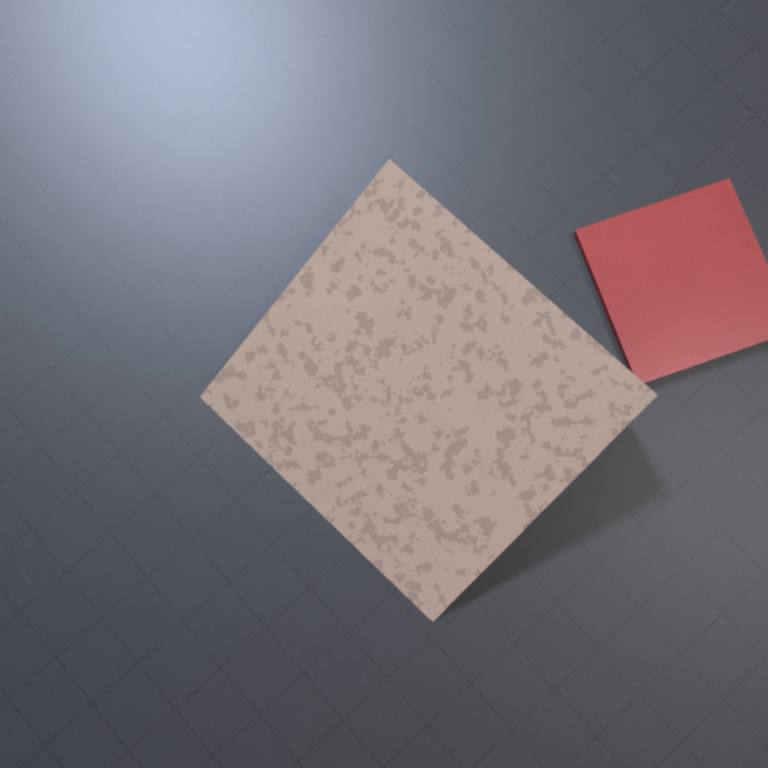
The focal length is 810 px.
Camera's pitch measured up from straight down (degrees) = 10
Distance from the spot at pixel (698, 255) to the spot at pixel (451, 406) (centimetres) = 10.7
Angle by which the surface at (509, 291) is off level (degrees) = 21
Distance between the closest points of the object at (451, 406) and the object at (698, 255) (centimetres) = 1.0
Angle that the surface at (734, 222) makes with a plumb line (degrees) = 90
